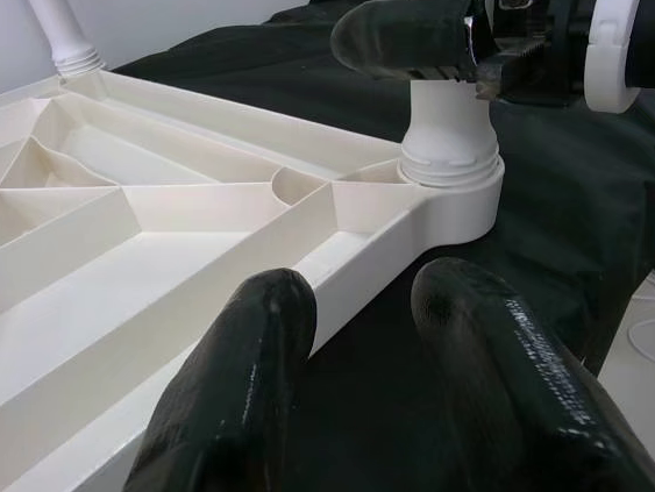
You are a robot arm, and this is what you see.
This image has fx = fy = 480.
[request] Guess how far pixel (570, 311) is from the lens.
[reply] About 0.222 m.
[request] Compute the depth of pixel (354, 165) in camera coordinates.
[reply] About 0.302 m.
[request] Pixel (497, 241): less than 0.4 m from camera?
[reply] Yep.
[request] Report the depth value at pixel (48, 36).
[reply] About 0.526 m.
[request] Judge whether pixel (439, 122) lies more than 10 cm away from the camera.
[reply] Yep.
